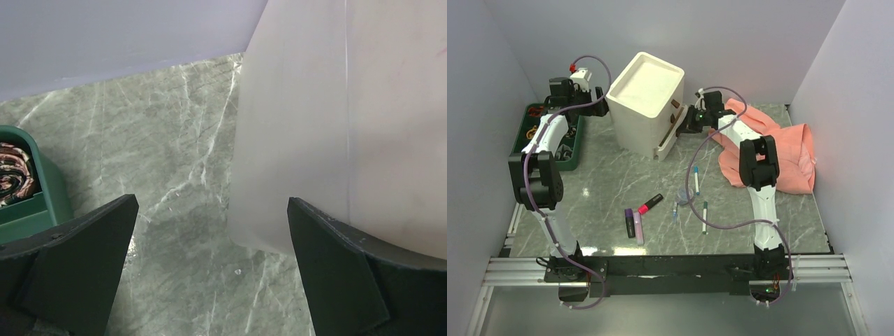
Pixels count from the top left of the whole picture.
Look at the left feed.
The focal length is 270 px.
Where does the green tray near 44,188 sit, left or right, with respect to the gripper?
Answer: left
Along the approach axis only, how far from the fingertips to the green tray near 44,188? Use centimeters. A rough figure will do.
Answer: 5 cm
